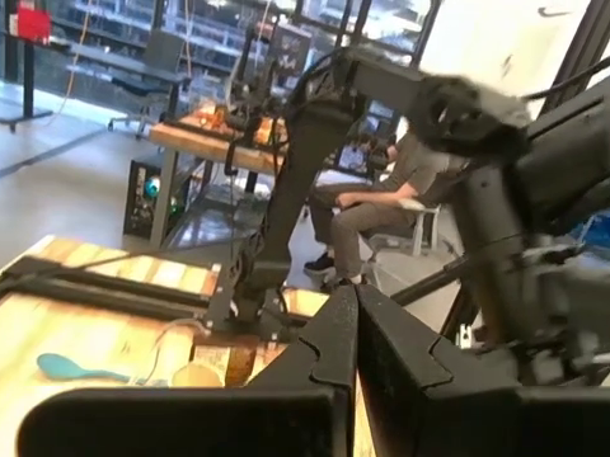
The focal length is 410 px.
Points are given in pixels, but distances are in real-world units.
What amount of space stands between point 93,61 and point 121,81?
29.5 centimetres

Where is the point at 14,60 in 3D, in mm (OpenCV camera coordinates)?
(-2790, -1620, 4050)

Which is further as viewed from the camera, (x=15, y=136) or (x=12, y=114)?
(x=12, y=114)

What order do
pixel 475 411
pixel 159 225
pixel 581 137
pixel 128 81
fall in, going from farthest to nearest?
pixel 128 81 > pixel 159 225 > pixel 581 137 > pixel 475 411

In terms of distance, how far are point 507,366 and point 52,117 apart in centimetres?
497.7

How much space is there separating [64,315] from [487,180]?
2.063ft

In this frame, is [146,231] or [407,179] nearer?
[407,179]

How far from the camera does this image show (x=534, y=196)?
241 mm

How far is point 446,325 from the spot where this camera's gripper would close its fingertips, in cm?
67.4

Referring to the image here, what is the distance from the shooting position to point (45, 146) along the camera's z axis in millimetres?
3492

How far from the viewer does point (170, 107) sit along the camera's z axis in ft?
12.501

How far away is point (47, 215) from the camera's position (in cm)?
248.8

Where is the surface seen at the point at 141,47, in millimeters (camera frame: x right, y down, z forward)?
(-1454, -1617, 3728)

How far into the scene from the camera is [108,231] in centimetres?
250.1

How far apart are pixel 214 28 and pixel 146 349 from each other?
363.2cm

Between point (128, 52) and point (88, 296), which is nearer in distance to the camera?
point (88, 296)

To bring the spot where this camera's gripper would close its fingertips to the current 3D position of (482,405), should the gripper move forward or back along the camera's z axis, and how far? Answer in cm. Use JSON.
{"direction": "back", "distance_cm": 6.8}

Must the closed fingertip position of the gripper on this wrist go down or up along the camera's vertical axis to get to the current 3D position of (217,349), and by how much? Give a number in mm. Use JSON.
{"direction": "down", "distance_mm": 124}

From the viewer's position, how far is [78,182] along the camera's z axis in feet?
9.971

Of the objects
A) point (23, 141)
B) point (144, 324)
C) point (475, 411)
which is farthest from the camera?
point (23, 141)

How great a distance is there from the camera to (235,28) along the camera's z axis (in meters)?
3.623

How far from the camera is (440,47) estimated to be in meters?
3.561

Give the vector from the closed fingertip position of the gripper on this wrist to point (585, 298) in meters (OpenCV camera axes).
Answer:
(0.144, 0.020, 0.115)

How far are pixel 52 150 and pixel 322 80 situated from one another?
371.5 centimetres

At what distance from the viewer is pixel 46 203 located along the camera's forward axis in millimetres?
2618

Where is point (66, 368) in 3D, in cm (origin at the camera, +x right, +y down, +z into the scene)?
(-30.6, 18.1, 53.5)

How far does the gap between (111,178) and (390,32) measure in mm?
2612
